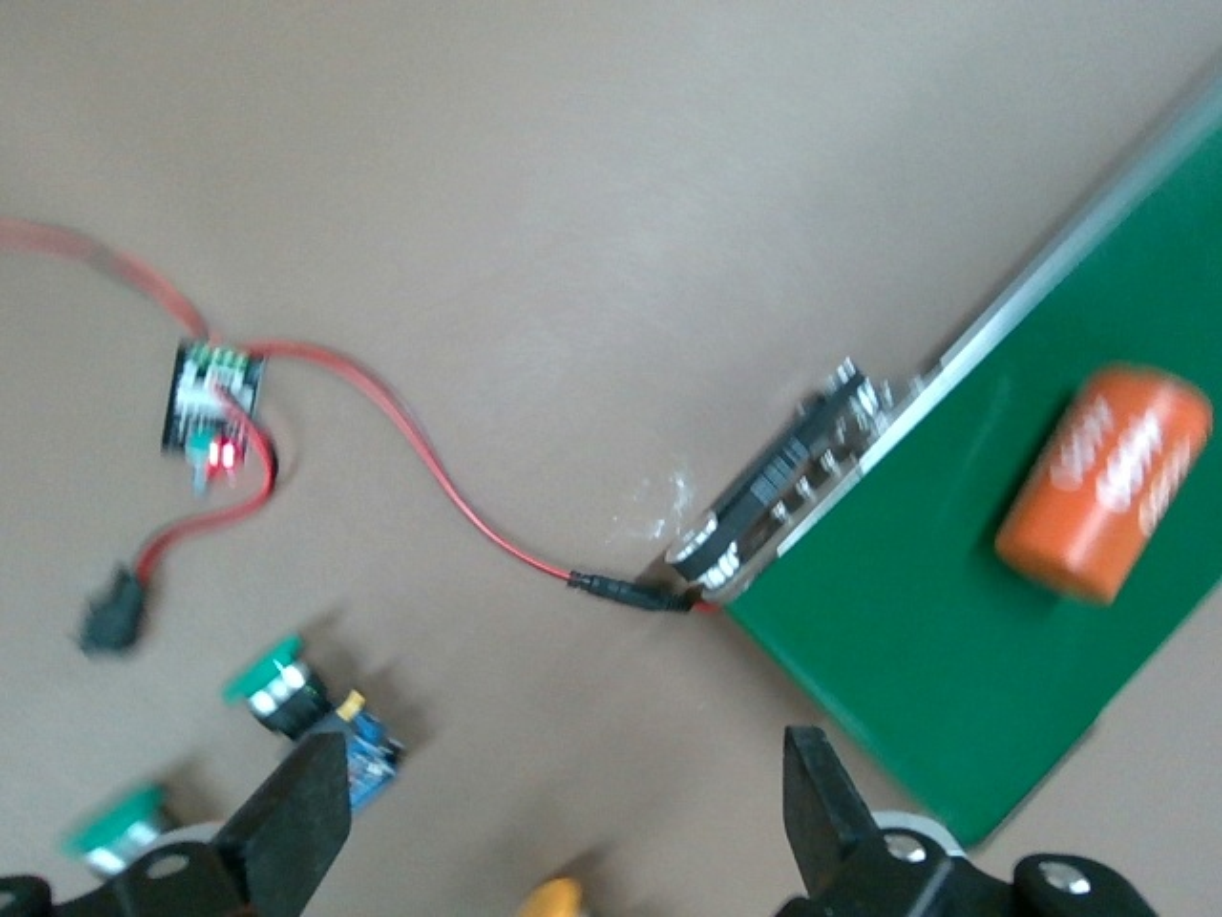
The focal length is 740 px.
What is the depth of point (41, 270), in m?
0.329
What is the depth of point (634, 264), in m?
0.357
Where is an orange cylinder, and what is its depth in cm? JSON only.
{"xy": [1100, 488], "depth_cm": 28.0}
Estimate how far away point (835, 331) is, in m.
0.366
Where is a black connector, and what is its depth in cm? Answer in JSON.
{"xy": [111, 621], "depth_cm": 32.1}
